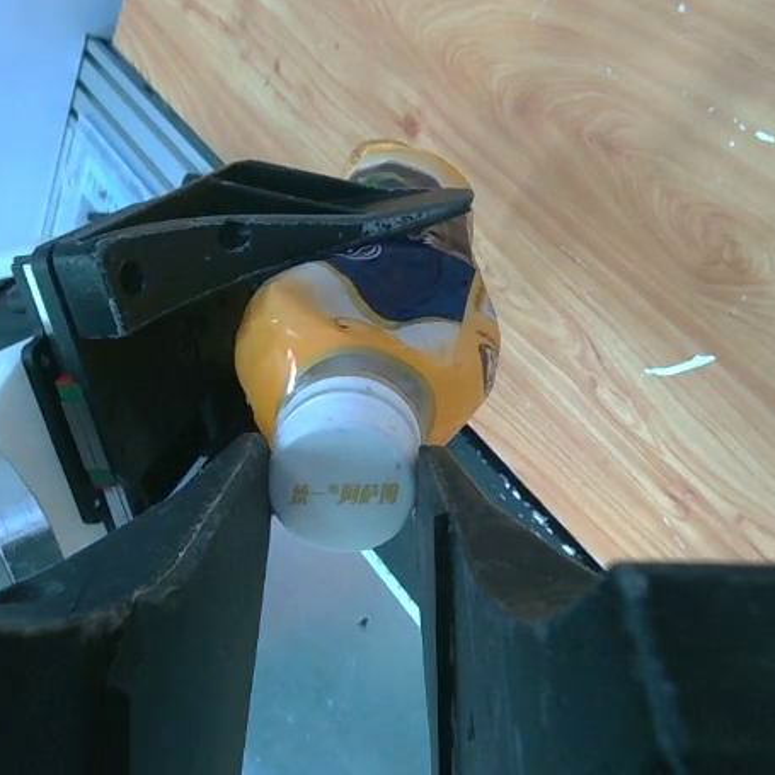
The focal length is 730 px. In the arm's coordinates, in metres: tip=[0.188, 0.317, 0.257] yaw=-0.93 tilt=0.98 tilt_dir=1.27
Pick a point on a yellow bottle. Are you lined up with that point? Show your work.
Yellow bottle: at (367, 348)
Spot straight below the gripper: (343, 450)
Offset right in the picture ≈ -0.007 m (measured parallel to the ground, though from here the point appears right of the landing spot)
Offset up in the picture ≈ 0.019 m
Picture right, in the arm's axes = (cos(yaw), sin(yaw)) = (cos(-0.93), sin(-0.93)) = (0.598, -0.802)
Picture up, in the arm's axes = (-sin(yaw), cos(yaw)) = (0.802, 0.598)
Move = offset right × picture right + offset up × picture up = -0.007 × (0.598, -0.802) + 0.019 × (0.802, 0.598) = (0.011, 0.017) m
Target = tip + move = (0.188, 0.317) + (0.011, 0.017) = (0.199, 0.334) m
Length of the move = √(0.011² + 0.017²) = 0.02025 m
Lined up (within 0.02 m)? 0.02025 ≥ 0.02, so no
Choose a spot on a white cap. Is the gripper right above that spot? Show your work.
White cap: at (346, 433)
Spot straight below the gripper: (343, 450)
Offset right in the picture ≈ 0.008 m
Offset up in the picture ≈ 0.005 m
Picture right, in the arm's axes = (cos(yaw), sin(yaw)) = (cos(-0.93), sin(-0.93)) = (0.598, -0.802)
Picture up, in the arm's axes = (-sin(yaw), cos(yaw)) = (0.802, 0.598)
Move = offset right × picture right + offset up × picture up = 0.008 × (0.598, -0.802) + 0.005 × (0.802, 0.598) = (0.009, -0.003) m
Target = tip + move = (0.188, 0.317) + (0.009, -0.003) = (0.197, 0.314) m
Length of the move = √(0.009² + (-0.003)²) = 0.009 m
Lined up (within 0.02 m)? 0.009 < 0.02, so yes
